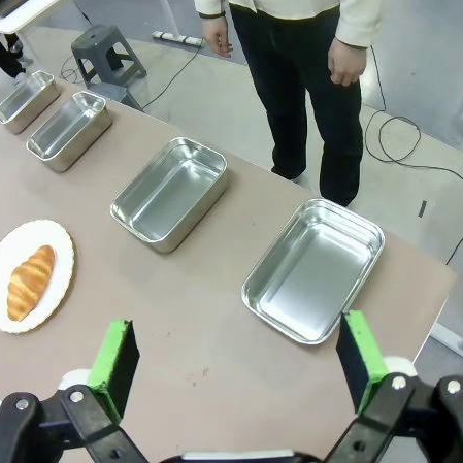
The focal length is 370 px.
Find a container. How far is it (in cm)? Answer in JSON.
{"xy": [307, 277], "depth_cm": 50.9}
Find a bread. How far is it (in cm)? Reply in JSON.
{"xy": [30, 277], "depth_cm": 56.8}
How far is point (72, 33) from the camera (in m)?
3.09
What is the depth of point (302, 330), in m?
0.47
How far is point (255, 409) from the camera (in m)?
0.43
